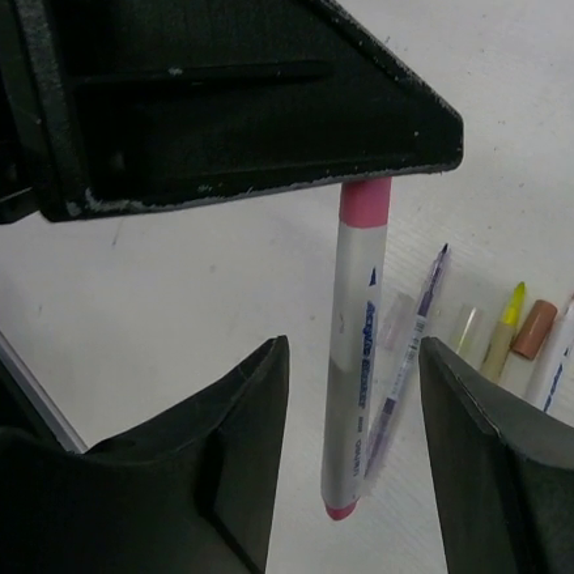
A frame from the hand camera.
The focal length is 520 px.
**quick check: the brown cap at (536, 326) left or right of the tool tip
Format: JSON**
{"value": "right"}

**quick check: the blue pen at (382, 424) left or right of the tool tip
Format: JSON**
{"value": "right"}

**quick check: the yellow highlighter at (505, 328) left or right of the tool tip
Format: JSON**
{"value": "right"}

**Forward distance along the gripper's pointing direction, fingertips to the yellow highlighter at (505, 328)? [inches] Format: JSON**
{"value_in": 2.6}

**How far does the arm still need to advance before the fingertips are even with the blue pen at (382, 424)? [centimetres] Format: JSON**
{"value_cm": 3.3}

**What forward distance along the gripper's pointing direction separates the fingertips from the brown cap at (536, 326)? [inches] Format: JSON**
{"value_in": 2.5}

